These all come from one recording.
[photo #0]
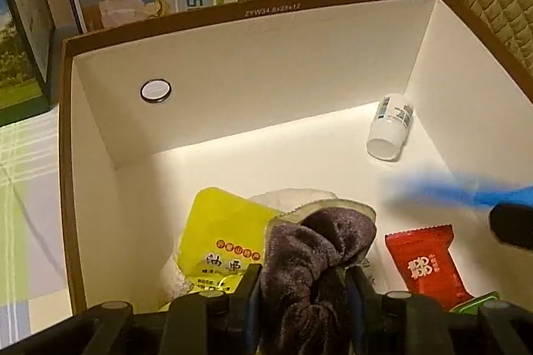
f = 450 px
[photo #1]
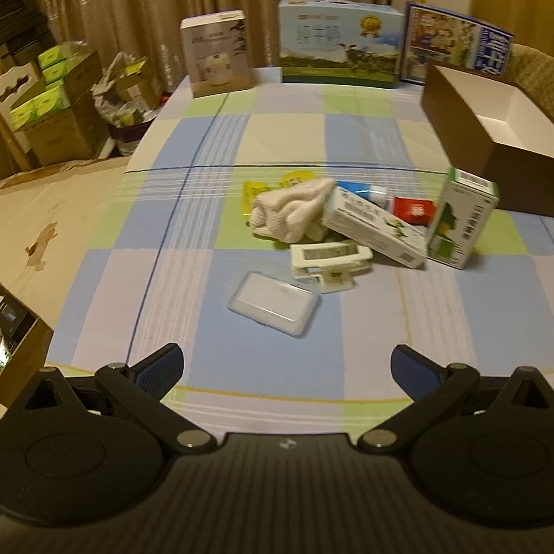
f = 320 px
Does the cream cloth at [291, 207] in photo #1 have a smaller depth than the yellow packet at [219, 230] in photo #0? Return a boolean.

False

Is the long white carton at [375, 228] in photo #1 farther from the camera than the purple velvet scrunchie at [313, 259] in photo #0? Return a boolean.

True

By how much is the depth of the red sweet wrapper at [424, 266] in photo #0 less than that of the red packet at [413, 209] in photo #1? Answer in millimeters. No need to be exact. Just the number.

127

